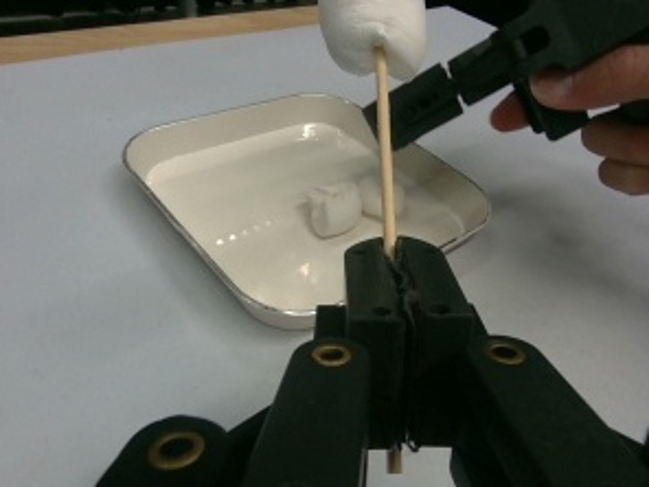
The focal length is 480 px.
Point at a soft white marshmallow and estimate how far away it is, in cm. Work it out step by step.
Location: (365, 25)
Edges: (325, 40), (424, 40)
Size in the image = 424 - 325 = 99 px
True size ≈ 3.4 cm
Depth = focal length * true size / size in the image = 480 * 3.4 / 99 = 16.5 cm
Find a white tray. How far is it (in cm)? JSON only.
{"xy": [229, 165], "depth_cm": 26.9}
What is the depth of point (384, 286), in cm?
9.0
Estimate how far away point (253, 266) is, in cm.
21.8
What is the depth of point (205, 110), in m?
0.312
